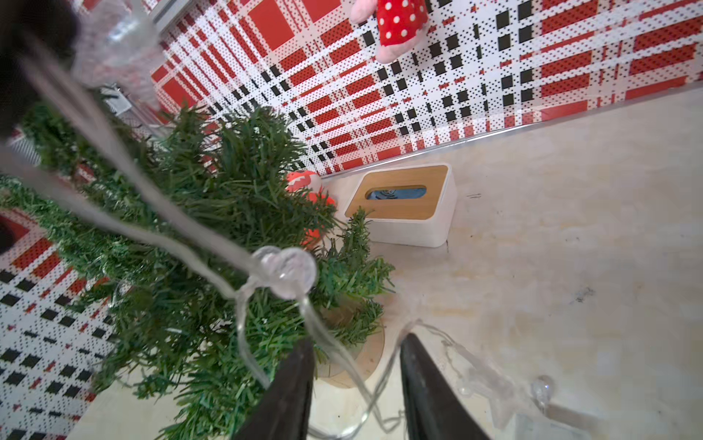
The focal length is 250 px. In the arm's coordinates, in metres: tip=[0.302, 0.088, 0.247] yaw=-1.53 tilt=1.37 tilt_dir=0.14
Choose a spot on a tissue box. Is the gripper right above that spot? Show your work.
Tissue box: pixel (403, 206)
Going straight down, the gripper lands: below the image
Error right in the image: about 0.007 m
Error up in the image: about 0.280 m
Image right, in the arm's axes = (cos(yaw), sin(yaw)) = (cos(-1.53), sin(-1.53)) = (0.041, -0.999)
Image up, in the arm's axes = (-sin(yaw), cos(yaw)) = (0.999, 0.041)
Move = error right * image right + error up * image up = 0.007 * (0.041, -0.999) + 0.280 * (0.999, 0.041) = (0.280, 0.004) m
Goal = tip + move = (0.302, 0.088) + (0.280, 0.004) = (0.582, 0.092) m
Length of the move = sqrt(0.280^2 + 0.004^2) = 0.280 m
Lined up (within 0.02 m)? 0.280 >= 0.02, so no
